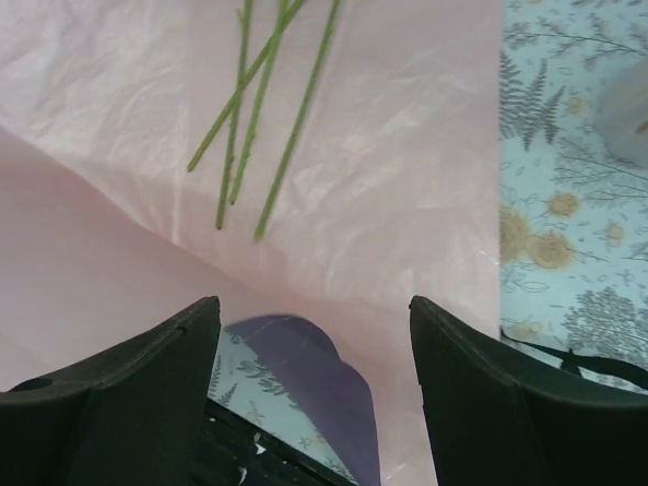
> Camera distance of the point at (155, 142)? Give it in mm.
The depth of the point at (155, 142) is 383 millimetres.
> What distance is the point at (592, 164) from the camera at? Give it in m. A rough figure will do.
From where the picture was taken, the point at (592, 164) is about 0.34 metres away.
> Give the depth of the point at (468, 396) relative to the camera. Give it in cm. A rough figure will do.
Relative to the camera, the point at (468, 396) sits at a depth of 9 centimetres.
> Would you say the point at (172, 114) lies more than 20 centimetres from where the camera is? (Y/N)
Y
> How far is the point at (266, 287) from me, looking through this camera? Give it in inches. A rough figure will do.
From the lens, the point at (266, 287) is about 14 inches away.
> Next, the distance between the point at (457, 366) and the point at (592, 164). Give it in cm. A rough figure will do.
The direct distance between the point at (457, 366) and the point at (592, 164) works out to 32 centimetres.
